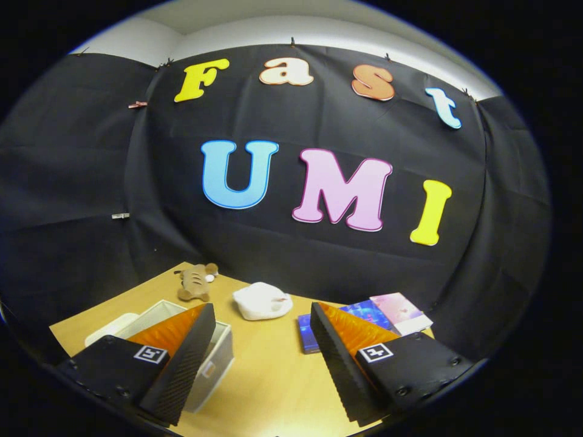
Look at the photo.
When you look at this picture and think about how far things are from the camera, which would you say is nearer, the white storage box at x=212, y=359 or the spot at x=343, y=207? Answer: The white storage box at x=212, y=359
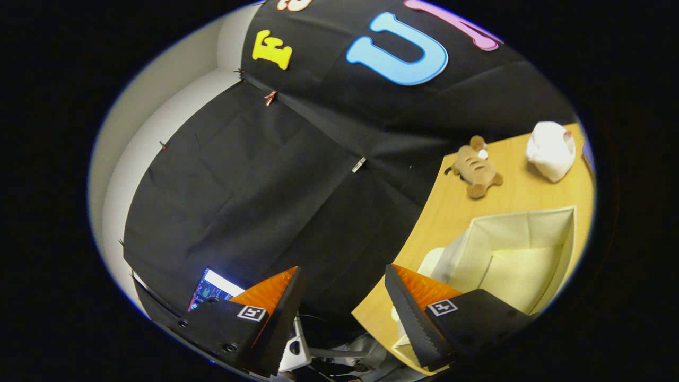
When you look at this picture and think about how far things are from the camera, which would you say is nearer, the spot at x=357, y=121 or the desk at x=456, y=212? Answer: The desk at x=456, y=212
